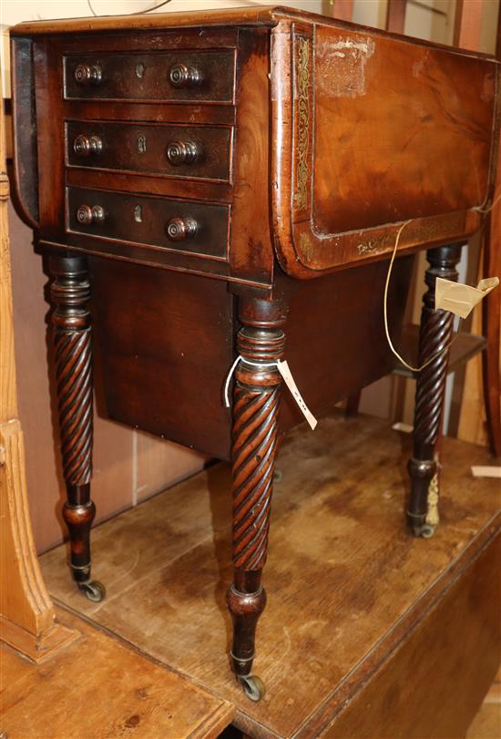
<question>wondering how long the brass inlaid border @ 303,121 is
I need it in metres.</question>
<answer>about 0.166m</answer>
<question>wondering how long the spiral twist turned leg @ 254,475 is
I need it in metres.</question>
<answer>about 0.419m</answer>
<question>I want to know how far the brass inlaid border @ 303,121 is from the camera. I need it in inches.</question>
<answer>about 45.9in</answer>
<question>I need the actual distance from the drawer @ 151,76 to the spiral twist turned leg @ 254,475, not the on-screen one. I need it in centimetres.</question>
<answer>about 43.1cm</answer>
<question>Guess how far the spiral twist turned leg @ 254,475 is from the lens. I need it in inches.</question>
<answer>about 50.6in</answer>
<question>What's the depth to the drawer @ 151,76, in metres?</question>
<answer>about 1.249m</answer>
